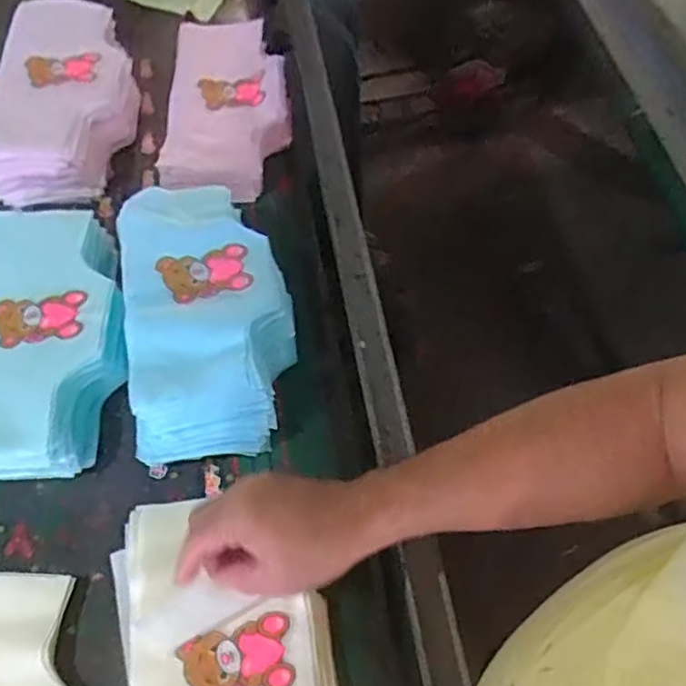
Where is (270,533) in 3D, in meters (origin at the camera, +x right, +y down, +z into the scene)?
(-0.050, 0.133, 0.434)

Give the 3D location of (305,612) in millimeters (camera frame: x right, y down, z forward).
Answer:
(-30, 217, 493)

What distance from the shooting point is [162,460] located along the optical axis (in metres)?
0.588

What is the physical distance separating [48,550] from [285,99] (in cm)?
61.4

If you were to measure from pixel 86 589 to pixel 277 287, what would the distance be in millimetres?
331

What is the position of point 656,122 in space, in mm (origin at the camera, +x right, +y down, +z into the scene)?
(471, -323, 1000)

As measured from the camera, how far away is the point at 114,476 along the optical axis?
1.991ft

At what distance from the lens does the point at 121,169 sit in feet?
2.859

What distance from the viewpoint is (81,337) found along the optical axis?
0.634 m

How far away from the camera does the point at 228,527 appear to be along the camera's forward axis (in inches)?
17.19

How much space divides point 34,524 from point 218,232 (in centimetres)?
32.8

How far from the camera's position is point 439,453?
0.456 m

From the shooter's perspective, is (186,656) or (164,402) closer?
(186,656)

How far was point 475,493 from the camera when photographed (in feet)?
1.434

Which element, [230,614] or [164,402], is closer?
[230,614]

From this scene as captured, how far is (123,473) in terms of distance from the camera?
0.608 meters

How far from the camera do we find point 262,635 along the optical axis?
0.486 metres

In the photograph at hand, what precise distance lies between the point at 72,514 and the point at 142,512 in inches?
3.03

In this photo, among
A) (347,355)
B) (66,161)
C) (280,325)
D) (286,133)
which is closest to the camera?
(280,325)

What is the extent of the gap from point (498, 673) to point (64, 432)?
42.0 centimetres

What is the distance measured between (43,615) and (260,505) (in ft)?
0.742

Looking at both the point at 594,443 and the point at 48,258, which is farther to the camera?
the point at 48,258

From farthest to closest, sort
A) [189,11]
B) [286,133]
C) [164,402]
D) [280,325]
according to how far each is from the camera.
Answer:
1. [189,11]
2. [286,133]
3. [280,325]
4. [164,402]
